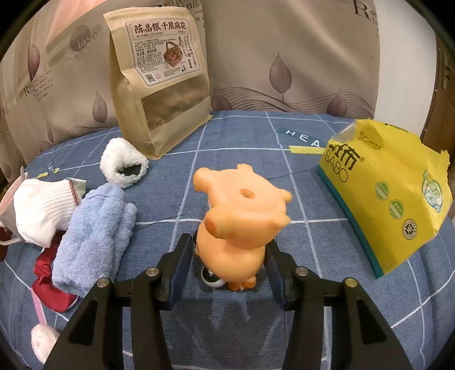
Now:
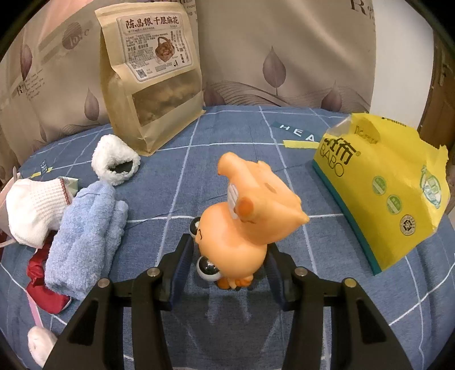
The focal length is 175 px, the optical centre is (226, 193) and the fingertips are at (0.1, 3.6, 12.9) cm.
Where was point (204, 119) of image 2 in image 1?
[211, 124]
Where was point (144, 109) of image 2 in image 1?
[153, 113]
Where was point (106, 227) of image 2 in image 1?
[115, 228]
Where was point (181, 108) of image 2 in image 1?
[189, 113]
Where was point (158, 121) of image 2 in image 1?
[166, 125]
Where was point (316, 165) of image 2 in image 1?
[321, 171]
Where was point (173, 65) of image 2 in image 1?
[181, 70]
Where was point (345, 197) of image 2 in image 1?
[349, 202]
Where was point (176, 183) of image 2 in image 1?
[184, 187]
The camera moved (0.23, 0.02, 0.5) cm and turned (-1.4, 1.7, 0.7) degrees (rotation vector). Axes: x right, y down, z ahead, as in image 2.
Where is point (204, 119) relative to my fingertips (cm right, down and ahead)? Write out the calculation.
In image 1: (211, 124)
Lens distortion: small
Without the rotation = (211, 124) rotated by (1.4, -1.7, -0.7) degrees = (205, 119)
Parallax in x = 205 - 204 = 1 px, too small to triangulate
Depth ~ 30.4 cm
Right of the camera ~ -4.2 cm
Down from the camera ~ -13.6 cm
From the fingertips = (right, down, depth) - fingertips = (-4.2, -13.6, 30.4) - (0.1, 3.6, 12.9) = (-4.3, -17.2, 17.5) cm
Would closing now pinch that exact spot? no
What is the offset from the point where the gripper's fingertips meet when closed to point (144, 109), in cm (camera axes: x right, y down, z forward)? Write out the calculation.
In image 1: (153, 113)
Lens distortion: too large to triangulate
Depth ~ 19.6 cm
Right of the camera ~ -10.9 cm
Down from the camera ~ -11.2 cm
From the fingertips = (right, down, depth) - fingertips = (-10.9, -11.2, 19.6) - (0.1, 3.6, 12.9) = (-11.0, -14.8, 6.7) cm
Would closing now pinch that exact spot? no
